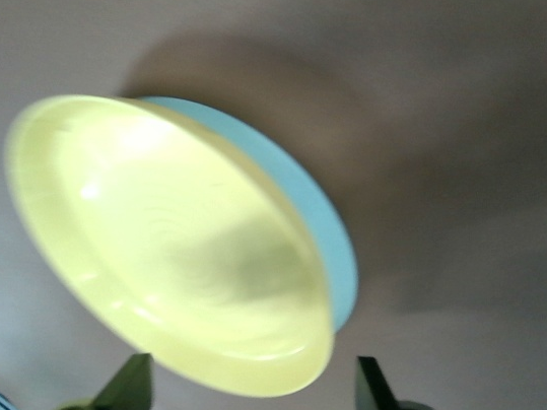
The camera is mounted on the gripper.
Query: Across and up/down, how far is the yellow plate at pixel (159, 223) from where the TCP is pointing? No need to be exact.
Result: Roughly 0.05 m to the left and 0.06 m up.
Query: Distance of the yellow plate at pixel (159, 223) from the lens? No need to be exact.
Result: That's 0.20 m.
